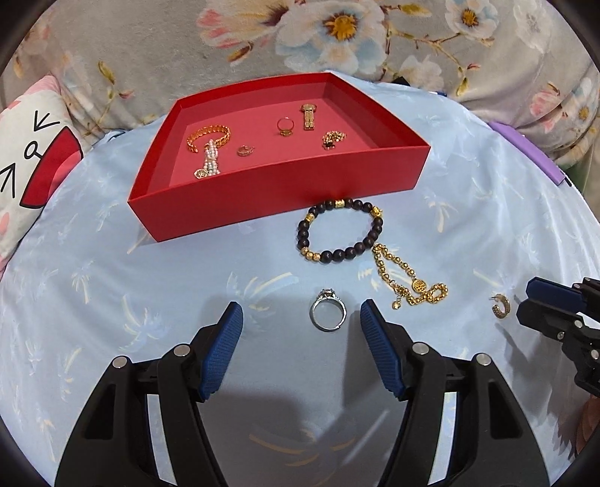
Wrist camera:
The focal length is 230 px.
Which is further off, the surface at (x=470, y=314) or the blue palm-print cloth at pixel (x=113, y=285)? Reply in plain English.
Out of the surface at (x=470, y=314) and the blue palm-print cloth at pixel (x=113, y=285), the one further from the camera is the blue palm-print cloth at pixel (x=113, y=285).

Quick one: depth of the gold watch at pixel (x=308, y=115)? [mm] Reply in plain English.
The estimated depth of the gold watch at pixel (x=308, y=115) from the camera is 277 mm.

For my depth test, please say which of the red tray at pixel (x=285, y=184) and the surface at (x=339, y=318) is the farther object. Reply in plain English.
Between the red tray at pixel (x=285, y=184) and the surface at (x=339, y=318), the object deeper in the scene is the red tray at pixel (x=285, y=184).

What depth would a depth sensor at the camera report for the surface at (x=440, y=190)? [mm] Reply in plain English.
Measured from the camera, the surface at (x=440, y=190) is 201 mm away.

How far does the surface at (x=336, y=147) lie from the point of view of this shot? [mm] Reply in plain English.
In this image, the depth of the surface at (x=336, y=147) is roughly 237 mm.

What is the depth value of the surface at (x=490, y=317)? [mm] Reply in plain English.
From the viewpoint of this photo, the surface at (x=490, y=317) is 113 mm away.

